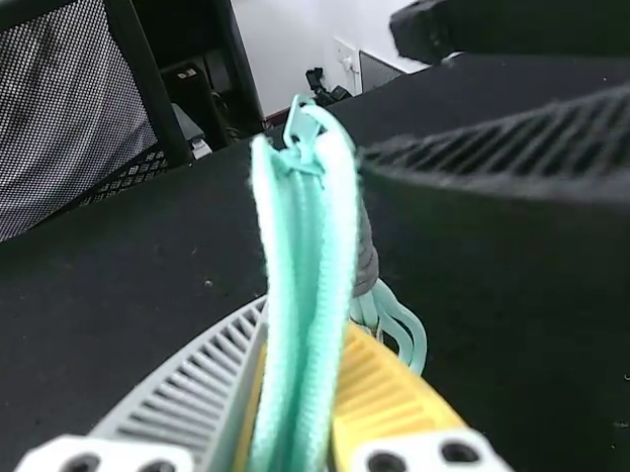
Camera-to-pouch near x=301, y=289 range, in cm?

Close to 10.4 cm.

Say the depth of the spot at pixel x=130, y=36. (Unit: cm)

58.3 cm, roughly.

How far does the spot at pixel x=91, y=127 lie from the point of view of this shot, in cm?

The spot at pixel x=91, y=127 sits about 61.1 cm away.

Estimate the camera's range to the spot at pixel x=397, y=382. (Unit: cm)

9.4 cm.

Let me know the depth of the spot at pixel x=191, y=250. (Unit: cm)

I'd say 43.1 cm.

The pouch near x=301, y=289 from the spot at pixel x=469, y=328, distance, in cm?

approx 24.6 cm

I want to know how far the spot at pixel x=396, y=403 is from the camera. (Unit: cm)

8.9 cm.

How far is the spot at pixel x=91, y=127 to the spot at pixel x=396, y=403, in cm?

Straight line: 63.5 cm.

